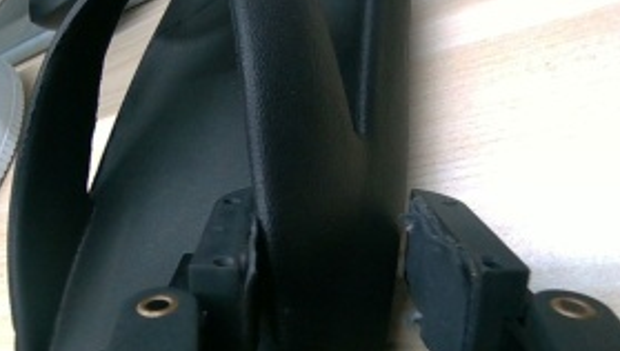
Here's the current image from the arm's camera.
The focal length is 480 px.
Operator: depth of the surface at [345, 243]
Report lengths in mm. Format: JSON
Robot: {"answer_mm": 88}
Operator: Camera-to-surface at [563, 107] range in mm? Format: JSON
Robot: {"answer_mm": 123}
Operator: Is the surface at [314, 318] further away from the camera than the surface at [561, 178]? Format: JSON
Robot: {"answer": false}
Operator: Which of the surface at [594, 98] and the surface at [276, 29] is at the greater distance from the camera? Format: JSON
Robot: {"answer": "surface at [594, 98]"}
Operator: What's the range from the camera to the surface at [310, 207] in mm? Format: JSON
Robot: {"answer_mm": 83}
